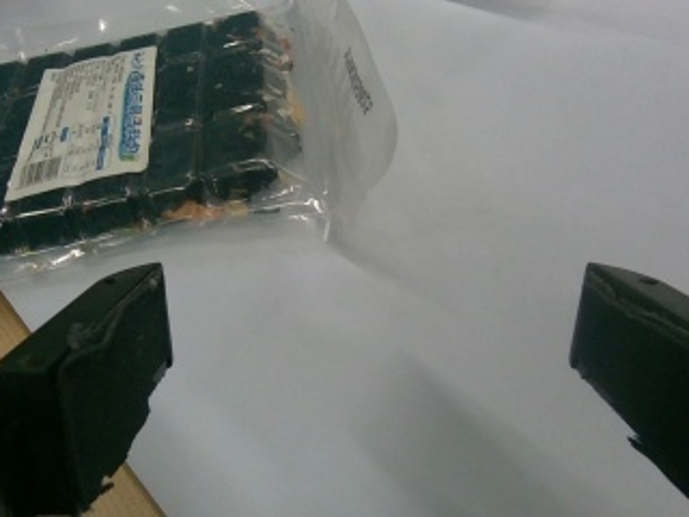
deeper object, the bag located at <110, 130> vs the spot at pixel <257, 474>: the bag located at <110, 130>
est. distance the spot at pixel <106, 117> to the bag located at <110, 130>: 0.4 in
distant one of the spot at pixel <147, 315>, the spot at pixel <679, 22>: the spot at pixel <679, 22>
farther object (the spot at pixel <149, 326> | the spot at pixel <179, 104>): the spot at pixel <179, 104>
